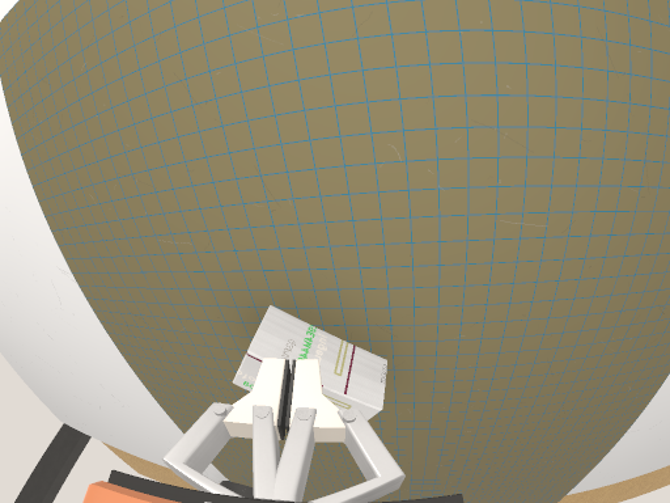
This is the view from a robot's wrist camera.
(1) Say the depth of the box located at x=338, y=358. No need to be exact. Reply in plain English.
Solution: Estimated at 0.16 m.
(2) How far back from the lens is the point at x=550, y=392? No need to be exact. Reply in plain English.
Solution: Approximately 0.17 m.
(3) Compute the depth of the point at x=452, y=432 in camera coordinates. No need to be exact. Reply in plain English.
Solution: 0.21 m.
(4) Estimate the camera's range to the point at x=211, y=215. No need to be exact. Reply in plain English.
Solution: Its depth is about 0.15 m.
